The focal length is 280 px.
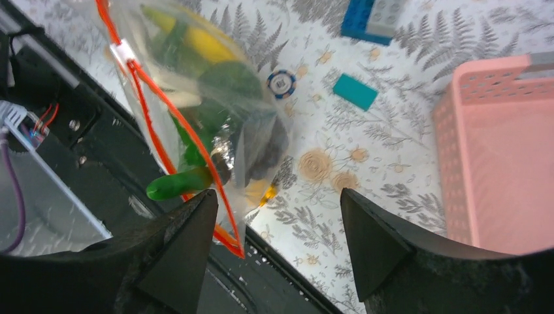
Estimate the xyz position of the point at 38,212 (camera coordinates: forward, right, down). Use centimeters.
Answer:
(40.7, -35.1, 7.6)

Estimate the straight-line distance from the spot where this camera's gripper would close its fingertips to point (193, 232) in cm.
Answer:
5.3

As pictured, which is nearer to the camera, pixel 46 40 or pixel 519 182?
pixel 519 182

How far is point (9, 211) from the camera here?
1.371 ft

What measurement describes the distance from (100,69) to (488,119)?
1.760 ft

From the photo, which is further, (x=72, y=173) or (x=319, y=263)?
(x=72, y=173)

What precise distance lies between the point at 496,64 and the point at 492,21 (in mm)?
136

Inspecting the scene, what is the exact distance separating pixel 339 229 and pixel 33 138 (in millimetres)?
477

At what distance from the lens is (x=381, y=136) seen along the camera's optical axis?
34.0 centimetres

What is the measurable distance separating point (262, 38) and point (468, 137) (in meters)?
0.286

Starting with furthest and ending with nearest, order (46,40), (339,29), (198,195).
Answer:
(46,40) → (339,29) → (198,195)

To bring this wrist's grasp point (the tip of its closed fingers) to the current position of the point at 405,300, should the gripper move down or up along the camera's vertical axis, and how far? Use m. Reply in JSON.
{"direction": "down", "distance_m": 0.018}

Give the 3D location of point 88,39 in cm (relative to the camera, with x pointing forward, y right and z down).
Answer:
(44.7, -30.6, -19.3)

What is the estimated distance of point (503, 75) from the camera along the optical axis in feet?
0.853

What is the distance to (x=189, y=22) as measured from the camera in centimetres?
20.3

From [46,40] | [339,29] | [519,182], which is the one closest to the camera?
[519,182]

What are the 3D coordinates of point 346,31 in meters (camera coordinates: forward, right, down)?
(0.357, 0.085, -0.163)

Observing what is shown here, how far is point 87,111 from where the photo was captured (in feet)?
1.358

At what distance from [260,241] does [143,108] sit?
237 millimetres

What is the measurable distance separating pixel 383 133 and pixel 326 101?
79 mm

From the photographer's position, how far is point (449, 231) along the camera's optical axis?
294 millimetres

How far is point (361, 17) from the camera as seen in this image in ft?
1.139

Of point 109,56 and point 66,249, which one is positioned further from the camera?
point 109,56

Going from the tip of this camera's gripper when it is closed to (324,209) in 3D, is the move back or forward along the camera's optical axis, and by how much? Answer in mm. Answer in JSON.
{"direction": "forward", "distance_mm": 188}

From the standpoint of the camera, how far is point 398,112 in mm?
341

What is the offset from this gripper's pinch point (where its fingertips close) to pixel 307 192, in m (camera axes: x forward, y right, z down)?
(0.195, 0.034, 0.021)

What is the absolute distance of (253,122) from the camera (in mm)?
207
